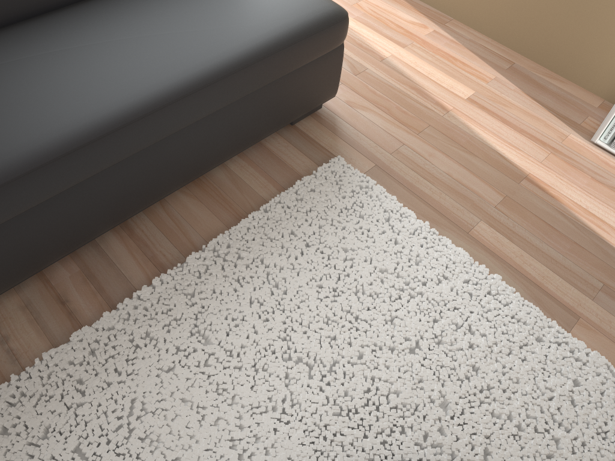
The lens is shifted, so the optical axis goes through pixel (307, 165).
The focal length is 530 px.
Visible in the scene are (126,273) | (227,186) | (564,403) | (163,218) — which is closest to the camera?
(564,403)

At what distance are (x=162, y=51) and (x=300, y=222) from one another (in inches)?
27.0

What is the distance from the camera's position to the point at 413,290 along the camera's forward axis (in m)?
1.62

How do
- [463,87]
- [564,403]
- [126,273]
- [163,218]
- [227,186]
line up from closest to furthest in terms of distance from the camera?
[564,403]
[126,273]
[163,218]
[227,186]
[463,87]

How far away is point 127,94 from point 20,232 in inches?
17.7

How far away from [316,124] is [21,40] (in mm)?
1060

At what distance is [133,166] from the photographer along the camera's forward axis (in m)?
1.53

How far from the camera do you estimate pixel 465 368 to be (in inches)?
56.9

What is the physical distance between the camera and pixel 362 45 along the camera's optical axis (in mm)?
2514

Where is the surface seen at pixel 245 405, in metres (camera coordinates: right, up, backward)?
(-0.16, -0.61, -1.34)

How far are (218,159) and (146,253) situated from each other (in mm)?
391

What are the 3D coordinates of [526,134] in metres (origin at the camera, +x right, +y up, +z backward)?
(0.90, 0.13, -2.18)

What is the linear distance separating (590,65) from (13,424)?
8.14 ft

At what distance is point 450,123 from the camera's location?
2.18 m

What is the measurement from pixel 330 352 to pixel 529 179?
1062 mm

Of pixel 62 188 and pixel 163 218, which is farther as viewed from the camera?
pixel 163 218

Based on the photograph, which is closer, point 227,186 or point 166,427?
point 166,427

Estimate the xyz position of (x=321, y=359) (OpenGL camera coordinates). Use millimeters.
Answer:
(37, -529, -1436)

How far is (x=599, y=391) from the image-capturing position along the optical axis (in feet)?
4.70

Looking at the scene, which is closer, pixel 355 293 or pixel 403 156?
pixel 355 293

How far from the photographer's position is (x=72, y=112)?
4.49 feet

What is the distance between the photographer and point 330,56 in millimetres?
1945

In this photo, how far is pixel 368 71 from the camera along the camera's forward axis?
7.81 feet
